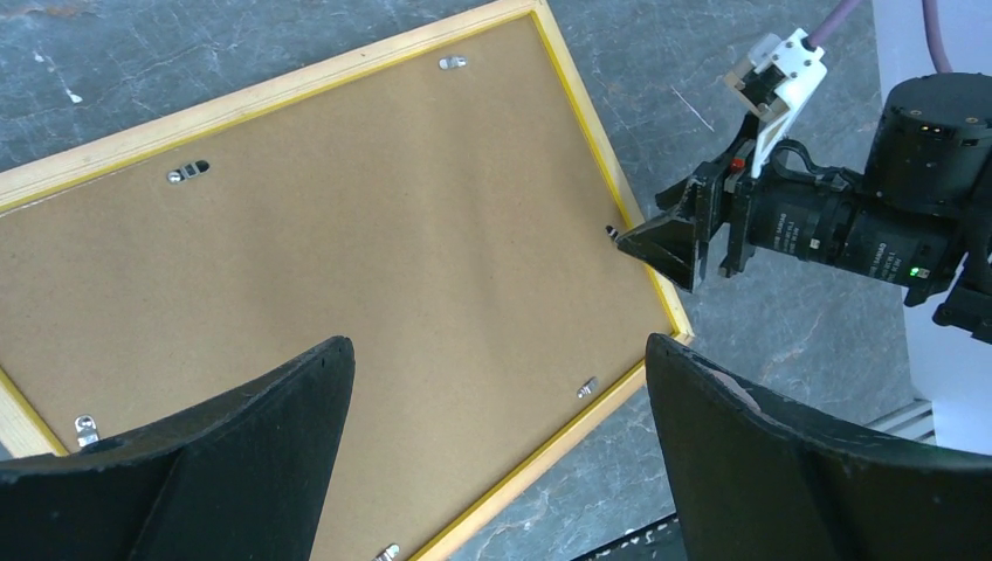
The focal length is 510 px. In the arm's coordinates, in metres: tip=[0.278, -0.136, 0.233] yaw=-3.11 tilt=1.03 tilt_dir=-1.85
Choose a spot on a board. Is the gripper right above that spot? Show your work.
Board: at (401, 205)
Spot straight below the gripper: (354, 332)
Error right in the image: about 0.031 m
Error up in the image: about 0.089 m
Image right, in the arm's axes = (cos(yaw), sin(yaw)) = (cos(-3.11), sin(-3.11)) = (-1.000, -0.032)
Image up, in the arm's axes = (-sin(yaw), cos(yaw)) = (0.032, -1.000)
Move = error right * image right + error up * image up = 0.031 * (-1.000, -0.032) + 0.089 * (0.032, -1.000) = (-0.028, -0.090) m
Goal = tip + move = (0.278, -0.136) + (-0.028, -0.090) = (0.250, -0.226) m
Distance to move = sqrt((-0.028)^2 + (-0.090)^2) = 0.094 m
Lined up (within 0.02 m)? 0.094 >= 0.02, so no
